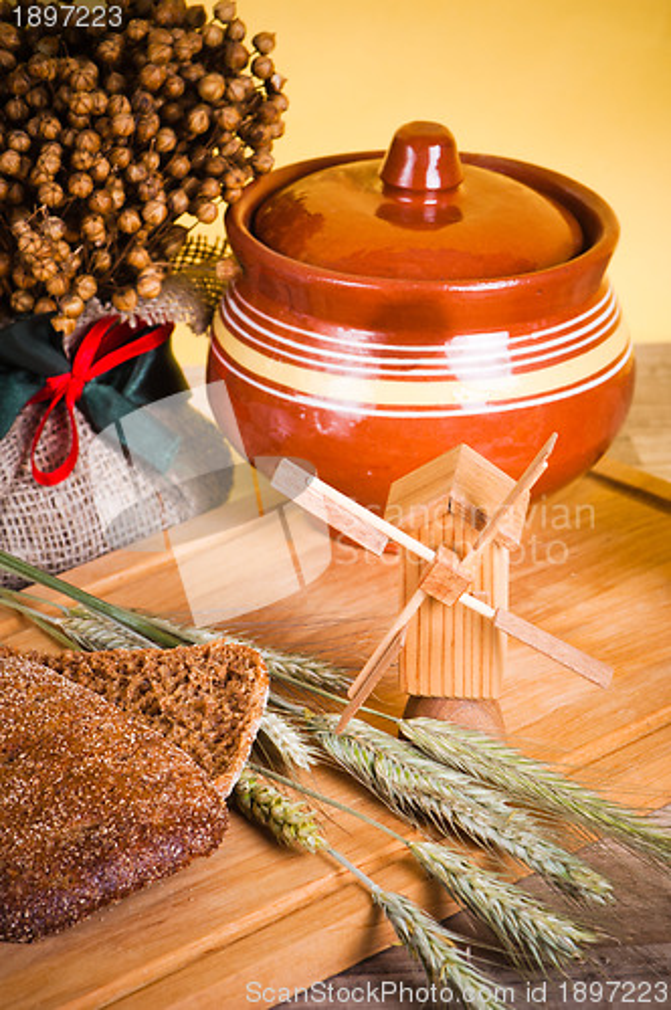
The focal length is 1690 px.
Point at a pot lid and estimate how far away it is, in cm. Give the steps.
Pixel: (419, 215)
Edges: (257, 211), (577, 223)
Apparent span = sqrt((577 - 257)^2 + (223 - 211)^2) = 320 px
True span ≈ 14.2 cm
Distance = focal length * true span / apparent span = 1690 * 14.2 / 320 = 75.0 cm
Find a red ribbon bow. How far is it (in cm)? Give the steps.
Pixel: (79, 382)
Edges: (31, 467), (126, 326)
Apparent span = sqrt((126 - 31)^2 + (467 - 326)^2) = 170 px
True span ≈ 8.2 cm
Distance = focal length * true span / apparent span = 1690 * 8.2 / 170 = 81.5 cm
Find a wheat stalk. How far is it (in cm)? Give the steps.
Pixel: (480, 893)
Edges: (253, 768), (581, 954)
Apparent span = sqrt((581 - 253)^2 + (954 - 768)^2) = 377 px
True span ≈ 13.4 cm
Distance = focal length * true span / apparent span = 1690 * 13.4 / 377 = 60.1 cm
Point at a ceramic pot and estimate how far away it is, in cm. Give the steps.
Pixel: (419, 314)
Edges: (221, 310), (621, 322)
Apparent span = sqrt((621 - 221)^2 + (322 - 310)^2) = 400 px
True span ≈ 17.6 cm
Distance = focal length * true span / apparent span = 1690 * 17.6 / 400 = 74.4 cm
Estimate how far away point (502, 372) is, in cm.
73.2
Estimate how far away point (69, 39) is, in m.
0.765
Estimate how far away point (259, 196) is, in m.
0.802
